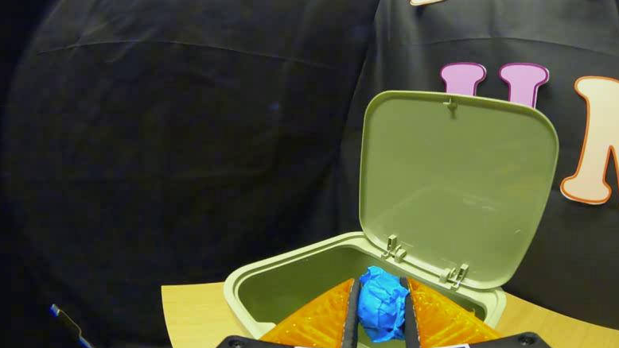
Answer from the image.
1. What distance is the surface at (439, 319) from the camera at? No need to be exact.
From where the picture was taken, the surface at (439, 319) is about 3 inches away.
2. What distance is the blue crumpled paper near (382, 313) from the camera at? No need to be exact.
From where the picture was taken, the blue crumpled paper near (382, 313) is about 4 inches away.
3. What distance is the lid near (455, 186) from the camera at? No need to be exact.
From where the picture was taken, the lid near (455, 186) is about 7 inches away.
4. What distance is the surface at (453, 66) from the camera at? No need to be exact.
From where the picture was taken, the surface at (453, 66) is about 22 inches away.
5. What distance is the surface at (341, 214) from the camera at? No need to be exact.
From where the picture was taken, the surface at (341, 214) is about 38 inches away.
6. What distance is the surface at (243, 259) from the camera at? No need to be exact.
From where the picture was taken, the surface at (243, 259) is about 33 inches away.
